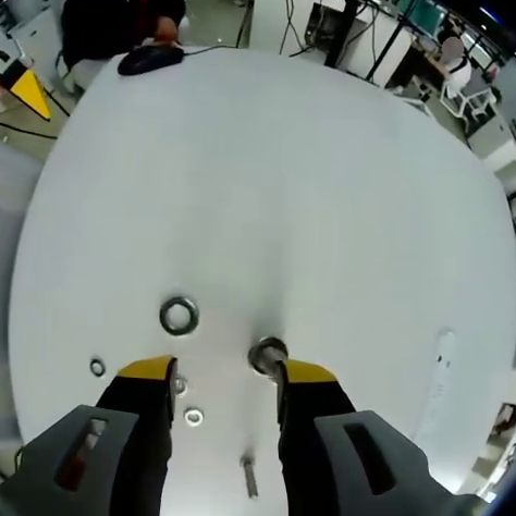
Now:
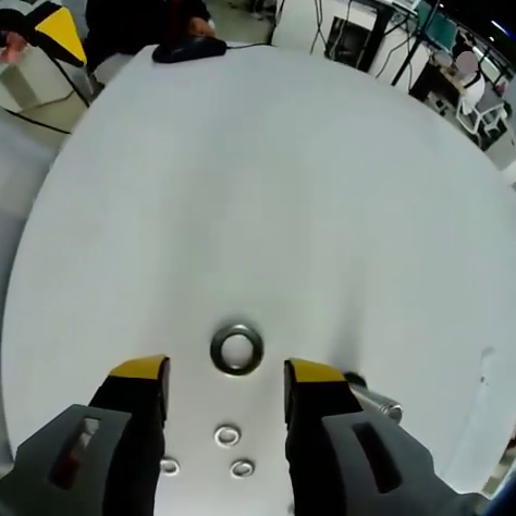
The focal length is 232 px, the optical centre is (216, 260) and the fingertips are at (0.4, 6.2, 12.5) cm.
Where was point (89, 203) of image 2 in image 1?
[76, 207]
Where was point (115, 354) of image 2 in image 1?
[112, 339]
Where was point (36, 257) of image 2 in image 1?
[36, 256]
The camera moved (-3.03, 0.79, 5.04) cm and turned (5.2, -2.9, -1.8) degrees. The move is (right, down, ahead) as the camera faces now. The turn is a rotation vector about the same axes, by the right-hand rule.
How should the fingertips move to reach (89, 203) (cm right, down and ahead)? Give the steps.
Same point in image 1: (76, 207)
Lens distortion: too large to triangulate
Depth ~ 17.7 cm
Right of the camera ~ -11.2 cm
Down from the camera ~ -5.1 cm
Offset = (right, down, depth) - fingertips = (-11.2, -5.1, 17.7) - (0.4, 6.2, 12.5) = (-11.6, -11.3, 5.2) cm
If I closed now, would that point be between the fingertips? no
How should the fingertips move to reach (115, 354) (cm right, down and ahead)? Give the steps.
Same point in image 1: (112, 339)
Lens distortion: too large to triangulate
Depth ~ 14.4 cm
Right of the camera ~ -7.2 cm
Down from the camera ~ 6.7 cm
Offset = (right, down, depth) - fingertips = (-7.2, 6.7, 14.4) - (0.4, 6.2, 12.5) = (-7.6, 0.5, 1.9) cm
If I closed now, would that point be between the fingertips? no
